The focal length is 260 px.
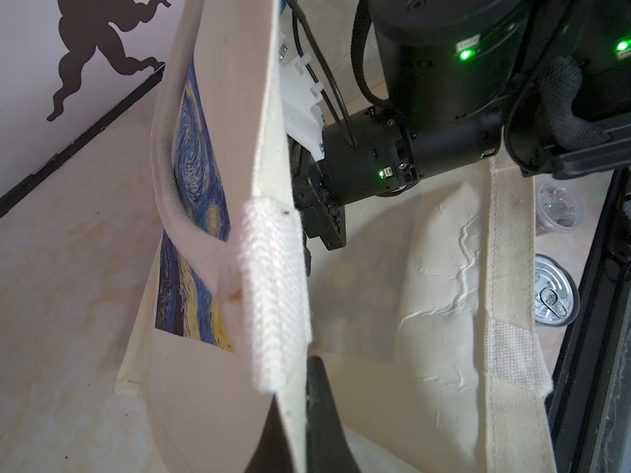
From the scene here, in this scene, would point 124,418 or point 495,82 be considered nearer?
point 495,82

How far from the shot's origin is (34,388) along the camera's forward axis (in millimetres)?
280

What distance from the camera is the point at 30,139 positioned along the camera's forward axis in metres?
0.339

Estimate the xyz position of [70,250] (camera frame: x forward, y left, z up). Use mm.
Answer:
(325, 322, -17)

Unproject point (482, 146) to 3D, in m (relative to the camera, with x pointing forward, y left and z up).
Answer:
(0.165, -0.100, 0.051)

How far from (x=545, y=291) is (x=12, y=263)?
64.0 centimetres

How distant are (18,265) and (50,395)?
0.159 metres

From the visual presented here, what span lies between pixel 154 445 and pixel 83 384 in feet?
0.343

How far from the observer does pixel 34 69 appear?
0.310 metres

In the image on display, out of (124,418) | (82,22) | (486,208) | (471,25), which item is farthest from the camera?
(82,22)

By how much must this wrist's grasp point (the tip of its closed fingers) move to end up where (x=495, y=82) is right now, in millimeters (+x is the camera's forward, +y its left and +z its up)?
(29, -89, 114)

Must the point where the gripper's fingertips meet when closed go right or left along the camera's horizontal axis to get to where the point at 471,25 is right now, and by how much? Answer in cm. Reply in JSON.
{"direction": "right", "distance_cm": 6.3}

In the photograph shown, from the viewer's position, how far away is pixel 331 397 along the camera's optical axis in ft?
0.257

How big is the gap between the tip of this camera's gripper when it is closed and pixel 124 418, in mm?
314

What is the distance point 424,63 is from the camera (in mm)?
114

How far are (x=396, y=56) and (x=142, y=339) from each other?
0.362 metres

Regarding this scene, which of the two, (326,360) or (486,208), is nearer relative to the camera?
(486,208)

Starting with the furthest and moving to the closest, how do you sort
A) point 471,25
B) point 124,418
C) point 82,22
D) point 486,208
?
point 82,22, point 124,418, point 486,208, point 471,25

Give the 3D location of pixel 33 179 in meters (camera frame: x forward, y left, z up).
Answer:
(0.351, 0.409, 0.078)

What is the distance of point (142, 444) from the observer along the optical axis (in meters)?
0.281

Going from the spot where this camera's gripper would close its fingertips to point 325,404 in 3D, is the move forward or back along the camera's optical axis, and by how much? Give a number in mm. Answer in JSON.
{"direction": "back", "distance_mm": 23}

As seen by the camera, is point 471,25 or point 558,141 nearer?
point 471,25

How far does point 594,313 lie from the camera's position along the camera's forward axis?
1.294 ft

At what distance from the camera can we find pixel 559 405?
355 mm

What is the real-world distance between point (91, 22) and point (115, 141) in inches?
5.92

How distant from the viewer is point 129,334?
0.308m

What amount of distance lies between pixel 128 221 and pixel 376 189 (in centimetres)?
34.0
